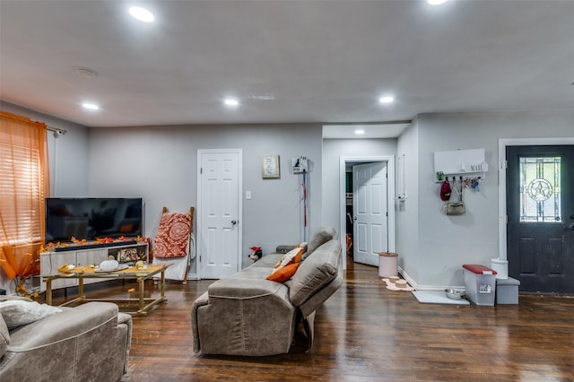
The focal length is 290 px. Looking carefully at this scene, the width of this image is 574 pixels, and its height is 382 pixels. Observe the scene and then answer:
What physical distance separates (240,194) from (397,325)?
273 centimetres

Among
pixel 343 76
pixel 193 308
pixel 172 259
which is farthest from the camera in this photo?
pixel 172 259

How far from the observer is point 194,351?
2.22 meters

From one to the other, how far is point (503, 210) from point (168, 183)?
15.7 ft

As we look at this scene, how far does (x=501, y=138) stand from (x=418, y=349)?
2989mm

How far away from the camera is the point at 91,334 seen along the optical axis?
1611 millimetres

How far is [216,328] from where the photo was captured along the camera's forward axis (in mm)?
2164

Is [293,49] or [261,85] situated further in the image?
[261,85]

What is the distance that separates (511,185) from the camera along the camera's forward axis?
375cm

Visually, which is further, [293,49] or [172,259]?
[172,259]

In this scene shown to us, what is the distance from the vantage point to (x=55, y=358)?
1.43 m

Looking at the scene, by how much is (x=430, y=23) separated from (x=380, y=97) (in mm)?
1368

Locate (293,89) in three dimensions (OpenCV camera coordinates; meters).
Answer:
(0.07, -1.08, 3.06)

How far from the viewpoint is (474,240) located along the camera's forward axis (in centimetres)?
375

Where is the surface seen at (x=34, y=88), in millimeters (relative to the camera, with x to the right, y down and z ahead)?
(-2664, -1083, 3033)

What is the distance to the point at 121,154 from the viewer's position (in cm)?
463

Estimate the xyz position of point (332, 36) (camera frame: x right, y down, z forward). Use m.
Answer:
(0.33, -1.11, 2.07)

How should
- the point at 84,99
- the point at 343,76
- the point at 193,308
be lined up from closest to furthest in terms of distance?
the point at 193,308 < the point at 343,76 < the point at 84,99

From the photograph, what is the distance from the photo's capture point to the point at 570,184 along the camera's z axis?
3678mm

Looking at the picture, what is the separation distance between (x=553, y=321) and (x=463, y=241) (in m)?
1.15

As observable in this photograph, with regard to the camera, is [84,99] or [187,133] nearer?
[84,99]

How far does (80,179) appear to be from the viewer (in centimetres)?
454

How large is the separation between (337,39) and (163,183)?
353cm
